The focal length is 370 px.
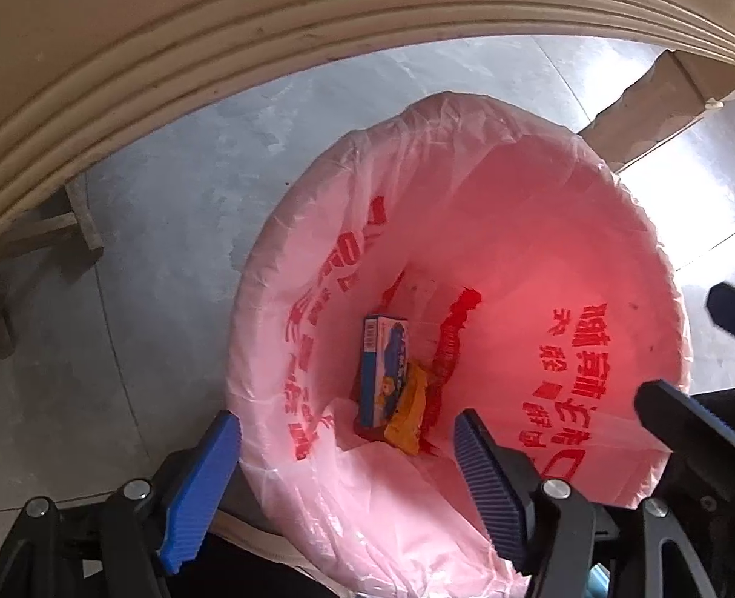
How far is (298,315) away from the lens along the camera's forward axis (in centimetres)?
20.4

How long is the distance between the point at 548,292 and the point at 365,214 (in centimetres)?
16.9

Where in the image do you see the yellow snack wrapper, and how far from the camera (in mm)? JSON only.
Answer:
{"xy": [407, 407], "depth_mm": 362}

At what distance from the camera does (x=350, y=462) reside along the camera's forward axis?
9.26 inches

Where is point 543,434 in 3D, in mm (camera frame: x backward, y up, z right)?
(-259, -105, 143)

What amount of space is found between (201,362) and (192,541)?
0.375 metres

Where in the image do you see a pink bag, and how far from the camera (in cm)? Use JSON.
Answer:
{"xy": [561, 226], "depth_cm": 22.2}

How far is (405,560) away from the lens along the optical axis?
15.8 cm

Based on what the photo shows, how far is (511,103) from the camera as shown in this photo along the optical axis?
0.497m

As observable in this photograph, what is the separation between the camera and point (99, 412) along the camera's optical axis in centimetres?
38.3

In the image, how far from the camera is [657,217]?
50.2 cm

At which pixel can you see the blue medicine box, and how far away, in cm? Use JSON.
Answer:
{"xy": [381, 368], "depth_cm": 37.4}

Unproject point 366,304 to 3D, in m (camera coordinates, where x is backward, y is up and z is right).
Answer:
(-0.352, -0.005, -0.001)

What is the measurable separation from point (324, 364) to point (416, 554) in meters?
0.162

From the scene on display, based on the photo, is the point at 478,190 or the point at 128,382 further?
the point at 128,382

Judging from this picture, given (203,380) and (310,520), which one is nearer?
(310,520)

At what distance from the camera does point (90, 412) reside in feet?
1.252

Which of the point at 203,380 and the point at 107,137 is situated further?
the point at 203,380

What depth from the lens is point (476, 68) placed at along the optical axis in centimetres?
50.1

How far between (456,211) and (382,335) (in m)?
0.173
